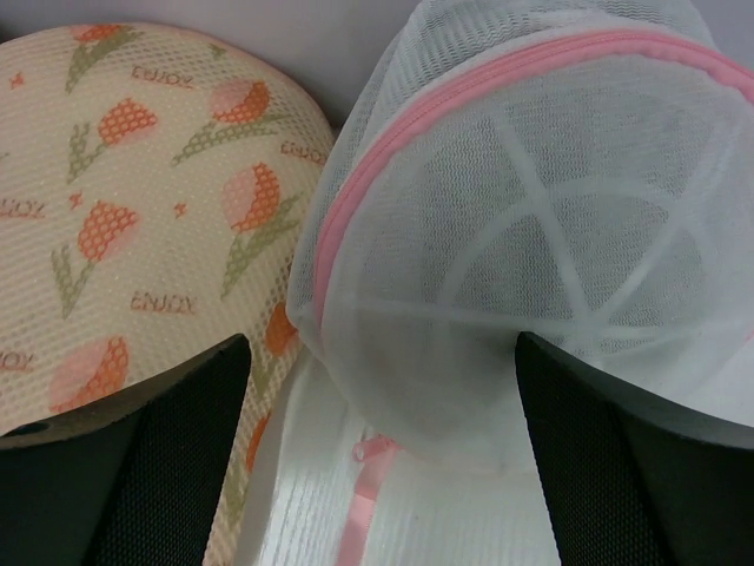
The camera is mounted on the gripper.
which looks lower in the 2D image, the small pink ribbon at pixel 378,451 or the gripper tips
The small pink ribbon at pixel 378,451 is lower in the 2D image.
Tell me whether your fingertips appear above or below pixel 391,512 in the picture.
The fingertips appear above pixel 391,512 in the picture.
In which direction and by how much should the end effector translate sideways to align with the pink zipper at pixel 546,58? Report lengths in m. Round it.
It's 0.04 meters to the right.
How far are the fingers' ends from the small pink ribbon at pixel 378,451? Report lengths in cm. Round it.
I'd put it at 8 centimeters.
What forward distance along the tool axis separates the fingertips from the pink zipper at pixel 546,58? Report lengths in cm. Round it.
3 centimeters along the approach axis.
